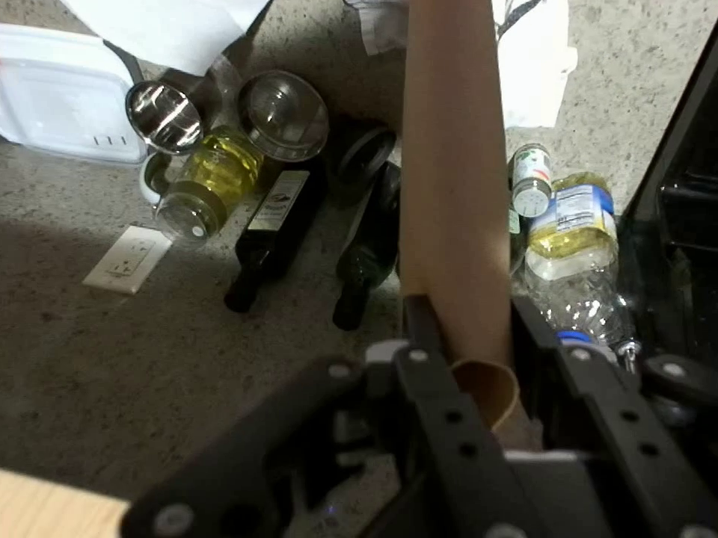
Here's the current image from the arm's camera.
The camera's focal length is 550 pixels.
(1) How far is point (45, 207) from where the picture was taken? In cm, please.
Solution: 76 centimetres.
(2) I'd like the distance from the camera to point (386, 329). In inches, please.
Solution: 25 inches.
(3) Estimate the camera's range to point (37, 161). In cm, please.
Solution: 83 centimetres.
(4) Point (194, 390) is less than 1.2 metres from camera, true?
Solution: Yes.
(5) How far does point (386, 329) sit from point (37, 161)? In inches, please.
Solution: 24 inches.
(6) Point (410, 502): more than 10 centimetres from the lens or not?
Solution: No.
